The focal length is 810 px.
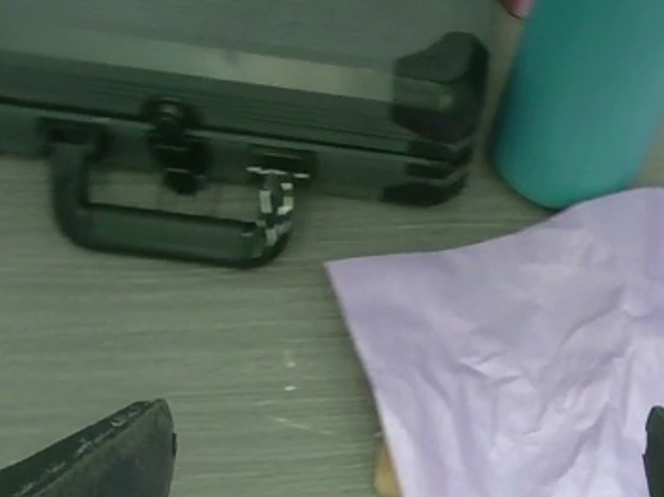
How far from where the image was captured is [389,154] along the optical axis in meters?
0.465

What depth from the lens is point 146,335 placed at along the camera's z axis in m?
0.469

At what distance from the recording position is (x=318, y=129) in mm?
457

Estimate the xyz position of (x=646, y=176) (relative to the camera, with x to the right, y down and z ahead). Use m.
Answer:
(0.211, -0.049, 0.527)

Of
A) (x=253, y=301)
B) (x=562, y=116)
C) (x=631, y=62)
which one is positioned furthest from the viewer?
(x=253, y=301)

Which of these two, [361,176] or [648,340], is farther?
[361,176]

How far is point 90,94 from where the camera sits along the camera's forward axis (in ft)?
1.513

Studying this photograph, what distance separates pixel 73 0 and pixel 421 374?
0.275 m

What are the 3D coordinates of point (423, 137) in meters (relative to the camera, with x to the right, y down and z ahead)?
(0.052, -0.061, 0.449)

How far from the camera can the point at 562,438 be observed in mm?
426

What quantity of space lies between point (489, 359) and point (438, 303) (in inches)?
1.70

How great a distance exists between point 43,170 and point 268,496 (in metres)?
0.254

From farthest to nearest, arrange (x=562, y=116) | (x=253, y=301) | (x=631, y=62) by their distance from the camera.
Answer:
1. (x=253, y=301)
2. (x=562, y=116)
3. (x=631, y=62)

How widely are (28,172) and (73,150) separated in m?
0.060

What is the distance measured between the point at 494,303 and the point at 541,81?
127mm

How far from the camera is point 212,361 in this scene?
45.9 cm

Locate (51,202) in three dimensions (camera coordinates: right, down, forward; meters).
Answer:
(-0.169, -0.027, 0.517)

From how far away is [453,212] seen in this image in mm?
511

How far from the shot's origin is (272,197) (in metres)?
0.475

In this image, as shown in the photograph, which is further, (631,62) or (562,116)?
(562,116)

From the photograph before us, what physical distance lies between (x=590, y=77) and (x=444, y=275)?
0.137 meters

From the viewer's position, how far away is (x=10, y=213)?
51.4 centimetres
